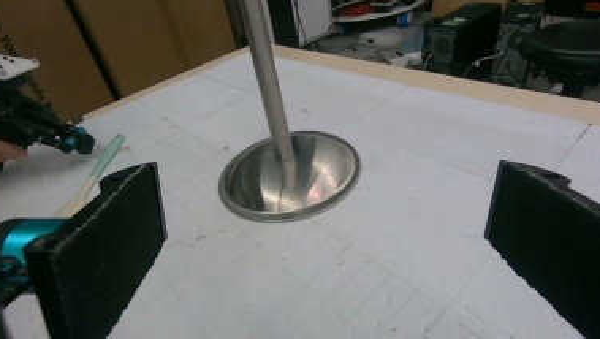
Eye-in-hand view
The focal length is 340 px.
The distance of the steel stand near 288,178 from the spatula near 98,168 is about 27.1cm.
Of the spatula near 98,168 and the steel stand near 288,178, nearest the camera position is the steel stand.
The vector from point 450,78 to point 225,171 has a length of 34.4cm.
